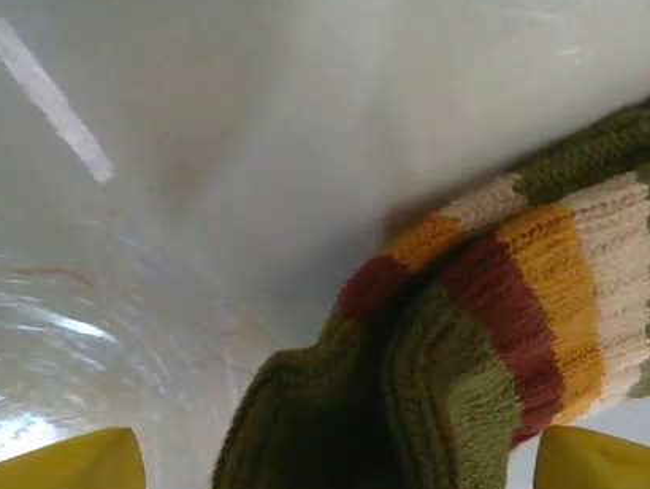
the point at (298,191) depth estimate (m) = 0.075
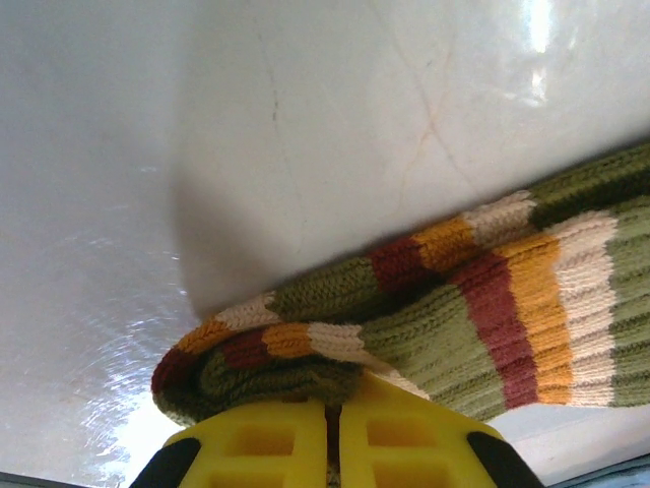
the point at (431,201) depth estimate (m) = 0.063
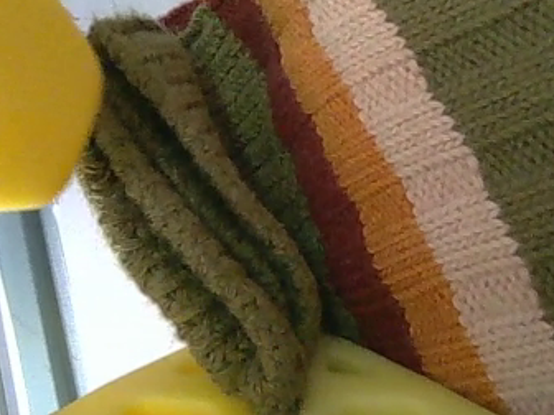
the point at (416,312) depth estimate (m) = 0.077
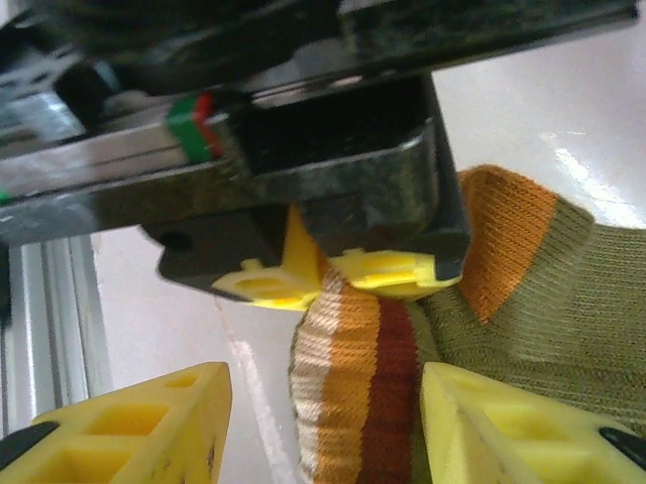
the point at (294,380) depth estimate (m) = 0.099
